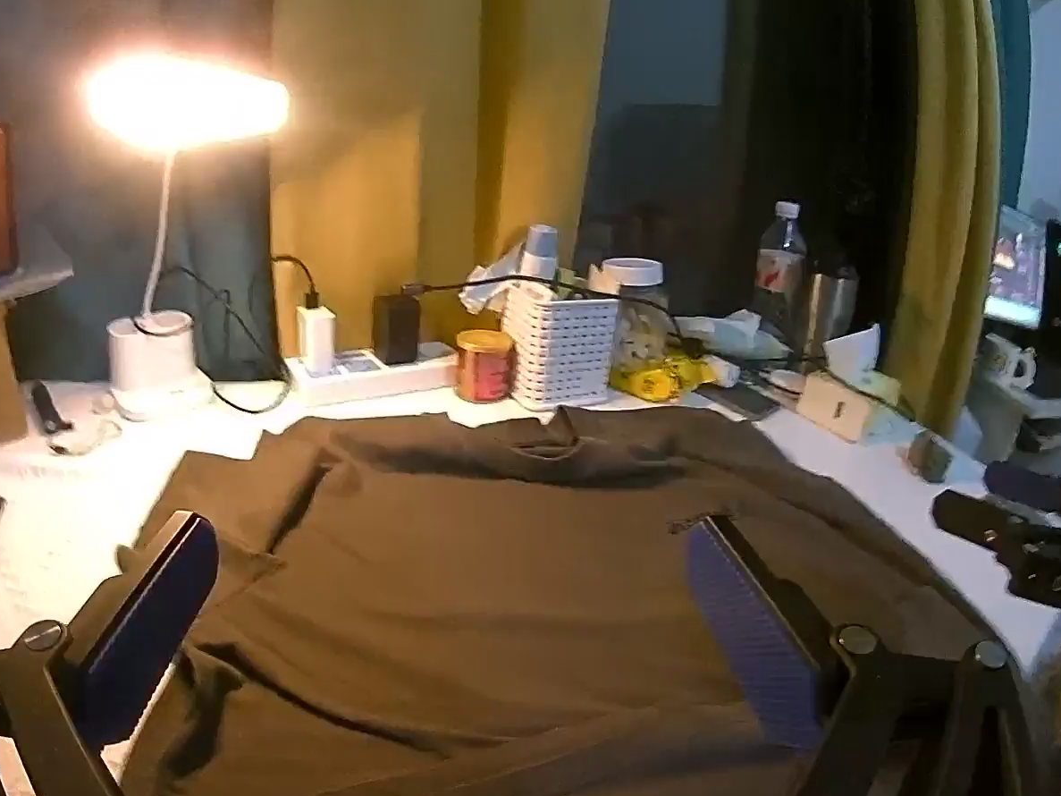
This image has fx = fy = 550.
**The desk lamp would fall on which page of a book spread, left or right, if the image is printed mirrored?**
Right

**If this photo were printed as a transparency, would the desk lamp appear on the right or left when viewed face-up?**
Left

